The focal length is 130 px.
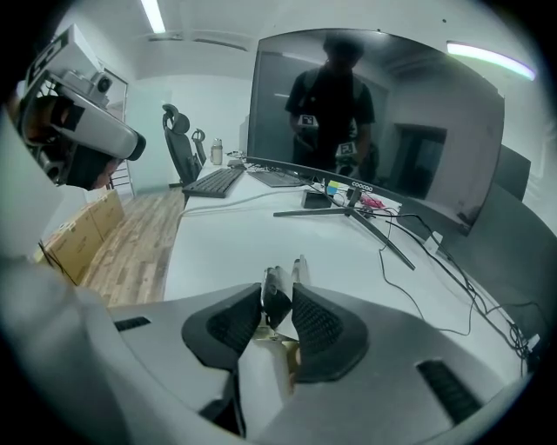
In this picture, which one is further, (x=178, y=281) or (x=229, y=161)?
(x=229, y=161)

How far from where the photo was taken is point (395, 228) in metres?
0.342

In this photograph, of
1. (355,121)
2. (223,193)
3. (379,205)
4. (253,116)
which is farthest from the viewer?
(379,205)

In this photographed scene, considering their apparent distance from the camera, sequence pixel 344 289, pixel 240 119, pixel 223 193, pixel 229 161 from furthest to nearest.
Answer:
pixel 240 119 > pixel 229 161 > pixel 223 193 > pixel 344 289

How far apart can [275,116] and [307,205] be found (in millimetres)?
249

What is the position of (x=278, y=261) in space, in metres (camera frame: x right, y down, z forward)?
(-0.001, 0.062, 0.191)

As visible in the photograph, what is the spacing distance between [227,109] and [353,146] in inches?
136.57

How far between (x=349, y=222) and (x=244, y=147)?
163.1 cm

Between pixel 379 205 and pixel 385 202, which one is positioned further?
pixel 385 202

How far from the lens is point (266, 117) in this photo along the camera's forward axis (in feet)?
0.904

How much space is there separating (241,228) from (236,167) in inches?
28.64

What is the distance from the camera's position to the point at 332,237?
0.261 m

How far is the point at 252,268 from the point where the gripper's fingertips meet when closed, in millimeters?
75

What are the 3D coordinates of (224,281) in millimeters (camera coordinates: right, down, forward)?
(-67, 77, 149)

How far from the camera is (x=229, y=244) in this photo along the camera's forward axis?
0.207 metres

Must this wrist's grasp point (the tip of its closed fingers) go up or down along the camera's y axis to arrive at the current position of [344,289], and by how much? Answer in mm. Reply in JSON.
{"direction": "down", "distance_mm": 43}

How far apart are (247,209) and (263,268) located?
18.8 centimetres

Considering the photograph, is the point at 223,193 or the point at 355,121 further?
the point at 223,193

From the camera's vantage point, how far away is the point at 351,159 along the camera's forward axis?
234 millimetres

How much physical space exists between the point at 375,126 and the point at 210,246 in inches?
14.44

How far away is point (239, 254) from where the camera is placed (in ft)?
0.632

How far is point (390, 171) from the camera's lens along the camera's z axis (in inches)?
8.04

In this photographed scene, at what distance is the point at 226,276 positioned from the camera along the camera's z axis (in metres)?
0.155

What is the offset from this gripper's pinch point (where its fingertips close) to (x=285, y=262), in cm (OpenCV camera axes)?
(1.8, 1.1, 8.6)

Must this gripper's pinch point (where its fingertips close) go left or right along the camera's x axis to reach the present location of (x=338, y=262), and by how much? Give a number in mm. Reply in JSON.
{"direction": "right", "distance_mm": 105}

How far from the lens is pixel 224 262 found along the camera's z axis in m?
0.175

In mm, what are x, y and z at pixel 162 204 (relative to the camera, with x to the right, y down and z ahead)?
(-2017, -264, 1835)
